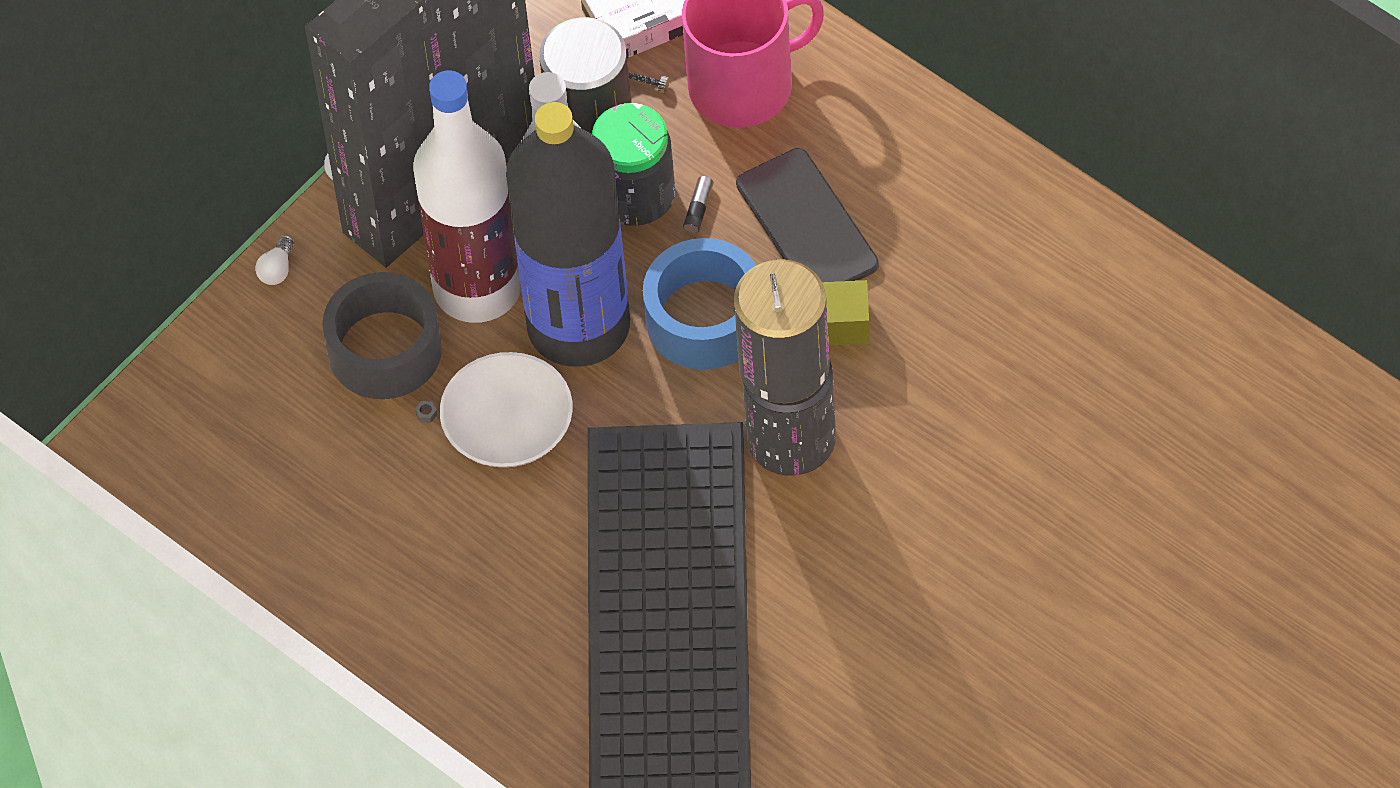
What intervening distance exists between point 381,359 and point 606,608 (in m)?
0.295

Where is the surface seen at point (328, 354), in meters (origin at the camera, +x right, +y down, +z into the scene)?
(-0.312, -0.033, 4.890)

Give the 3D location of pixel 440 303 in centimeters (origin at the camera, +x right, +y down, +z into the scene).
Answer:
(-22.0, -7.7, 492.9)

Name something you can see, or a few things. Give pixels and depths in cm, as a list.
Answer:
- bulb [275,262]: 493.5 cm
- box [394,103]: 479.1 cm

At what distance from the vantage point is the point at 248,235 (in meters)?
5.696

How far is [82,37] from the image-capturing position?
17.122 feet

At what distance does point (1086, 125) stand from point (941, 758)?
2.820ft

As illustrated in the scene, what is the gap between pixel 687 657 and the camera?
4732mm

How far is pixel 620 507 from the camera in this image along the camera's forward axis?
481.1 cm

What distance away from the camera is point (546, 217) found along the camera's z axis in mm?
4704

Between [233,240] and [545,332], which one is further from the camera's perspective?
[233,240]

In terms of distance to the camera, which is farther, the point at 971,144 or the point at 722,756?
the point at 971,144

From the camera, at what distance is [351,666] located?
4.761 meters

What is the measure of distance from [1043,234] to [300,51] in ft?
3.072

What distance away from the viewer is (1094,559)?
15.685 ft

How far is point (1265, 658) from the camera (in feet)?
15.505

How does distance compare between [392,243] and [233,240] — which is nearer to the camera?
[392,243]

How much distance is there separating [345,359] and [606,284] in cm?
23.2
